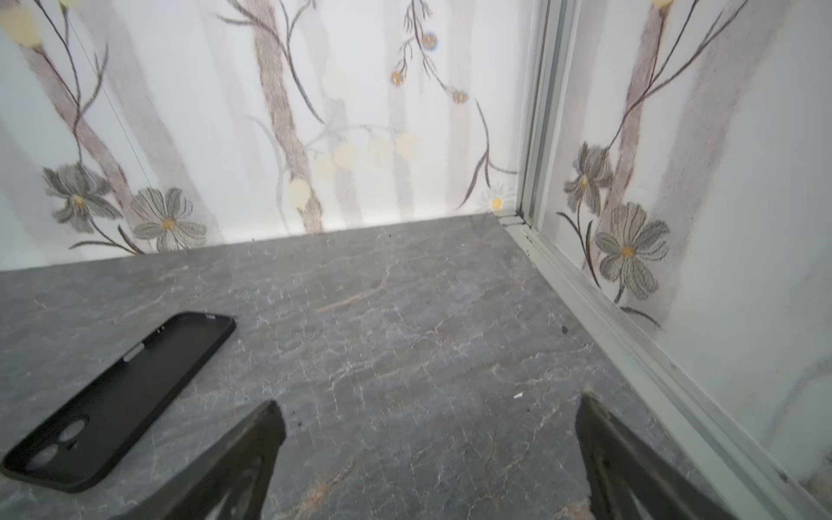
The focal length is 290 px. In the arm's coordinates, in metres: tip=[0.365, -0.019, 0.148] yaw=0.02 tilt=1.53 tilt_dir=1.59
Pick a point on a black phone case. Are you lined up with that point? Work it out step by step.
Black phone case: pixel (121, 395)
Going straight down, the gripper lands: below the picture
Gap right in the picture ~ -0.266 m
Gap up in the picture ~ 0.108 m
Picture right, in the arm's axes = (cos(yaw), sin(yaw)) = (cos(0.02), sin(0.02)) = (1.000, 0.020)
Picture up, in the arm's axes = (-sin(yaw), cos(yaw)) = (-0.020, 1.000)
Move = gap right * picture right + gap up * picture up = -0.266 * (1.000, 0.020) + 0.108 * (-0.020, 1.000) = (-0.268, 0.103) m
Target = tip + move = (0.365, -0.019) + (-0.268, 0.103) = (0.097, 0.084) m
Distance to move = sqrt((-0.268)**2 + 0.103**2) = 0.287 m
Lined up (within 0.02 m)? 0.287 >= 0.02, so no
